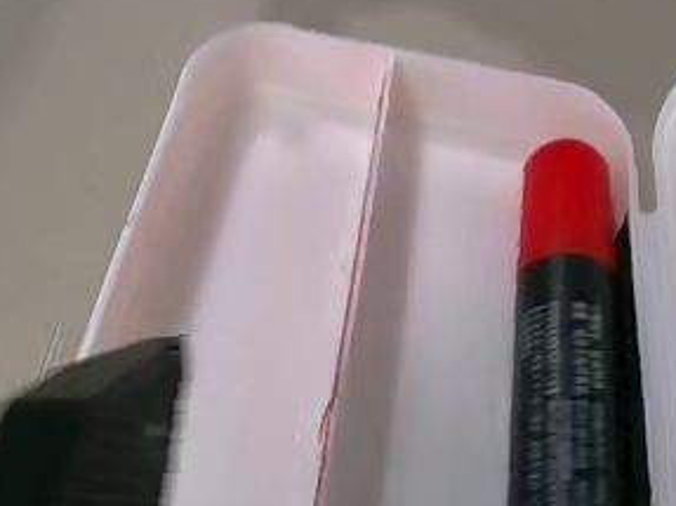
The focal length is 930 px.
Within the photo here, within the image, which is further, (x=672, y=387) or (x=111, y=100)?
(x=111, y=100)

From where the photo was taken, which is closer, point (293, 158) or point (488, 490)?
point (488, 490)

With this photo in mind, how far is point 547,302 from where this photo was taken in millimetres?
152

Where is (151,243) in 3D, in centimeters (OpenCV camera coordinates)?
(-3.1, -0.2, 15.8)

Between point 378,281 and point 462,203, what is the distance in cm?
2.5

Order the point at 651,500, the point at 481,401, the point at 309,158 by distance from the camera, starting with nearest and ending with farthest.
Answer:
the point at 651,500 → the point at 481,401 → the point at 309,158

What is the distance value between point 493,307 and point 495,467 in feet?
0.102

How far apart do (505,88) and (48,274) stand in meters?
0.094

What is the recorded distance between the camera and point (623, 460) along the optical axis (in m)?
0.135

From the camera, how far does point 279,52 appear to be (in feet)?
0.603

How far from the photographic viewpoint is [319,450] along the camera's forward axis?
0.482ft

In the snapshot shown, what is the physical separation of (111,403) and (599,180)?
0.116 metres

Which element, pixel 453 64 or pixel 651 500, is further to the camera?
pixel 453 64

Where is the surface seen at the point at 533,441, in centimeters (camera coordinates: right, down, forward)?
(3.0, 2.8, 13.8)

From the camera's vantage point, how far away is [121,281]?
0.488 ft

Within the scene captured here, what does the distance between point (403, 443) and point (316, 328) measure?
25 millimetres

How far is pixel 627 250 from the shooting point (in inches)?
6.40

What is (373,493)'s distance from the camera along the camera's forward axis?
5.69 inches

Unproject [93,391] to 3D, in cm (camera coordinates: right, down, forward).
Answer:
(-2.1, 1.2, 8.0)

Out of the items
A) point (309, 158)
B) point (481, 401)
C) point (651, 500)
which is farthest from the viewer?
point (309, 158)

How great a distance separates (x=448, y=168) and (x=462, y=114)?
0.011m

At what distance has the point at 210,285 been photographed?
0.164m

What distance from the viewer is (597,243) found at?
159 millimetres
